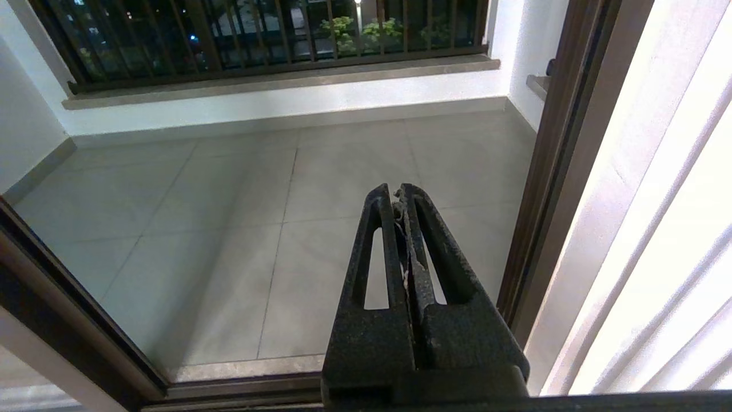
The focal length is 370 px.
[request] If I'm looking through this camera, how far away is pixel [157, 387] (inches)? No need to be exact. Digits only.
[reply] 41
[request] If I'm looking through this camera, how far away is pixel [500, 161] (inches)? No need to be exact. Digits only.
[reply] 71
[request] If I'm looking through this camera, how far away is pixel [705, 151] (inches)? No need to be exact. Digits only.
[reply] 15
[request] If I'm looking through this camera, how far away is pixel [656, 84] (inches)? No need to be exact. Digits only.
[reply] 16
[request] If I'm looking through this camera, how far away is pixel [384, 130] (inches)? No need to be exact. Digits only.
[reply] 81
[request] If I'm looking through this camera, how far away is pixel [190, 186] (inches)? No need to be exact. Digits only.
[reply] 72
